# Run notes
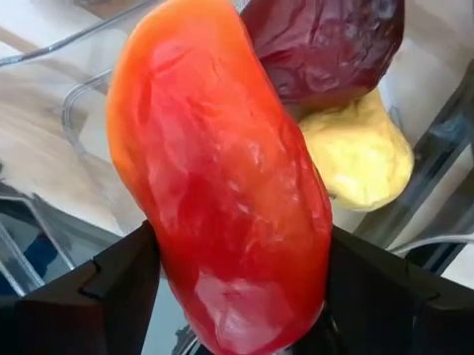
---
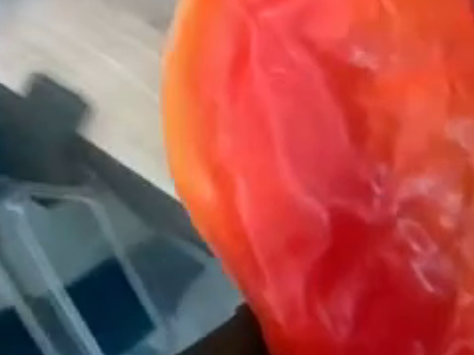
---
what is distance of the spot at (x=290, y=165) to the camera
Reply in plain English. In camera coordinates, the spot at (x=290, y=165) has a depth of 84 mm.
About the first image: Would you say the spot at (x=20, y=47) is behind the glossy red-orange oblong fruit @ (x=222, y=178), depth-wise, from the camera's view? Yes
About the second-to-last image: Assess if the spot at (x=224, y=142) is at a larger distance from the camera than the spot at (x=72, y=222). No
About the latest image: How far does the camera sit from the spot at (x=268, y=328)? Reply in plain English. The picture puts the spot at (x=268, y=328) at a depth of 88 mm.
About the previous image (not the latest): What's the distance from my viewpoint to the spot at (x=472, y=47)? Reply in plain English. The estimated depth of the spot at (x=472, y=47) from the camera is 239 mm.
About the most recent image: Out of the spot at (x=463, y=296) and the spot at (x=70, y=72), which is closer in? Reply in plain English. Comparing how far the spot at (x=463, y=296) and the spot at (x=70, y=72) are from the camera, the nearer is the spot at (x=463, y=296).
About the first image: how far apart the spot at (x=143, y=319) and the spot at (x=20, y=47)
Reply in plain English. distance from the spot at (x=143, y=319) to the spot at (x=20, y=47) is roughly 208 mm
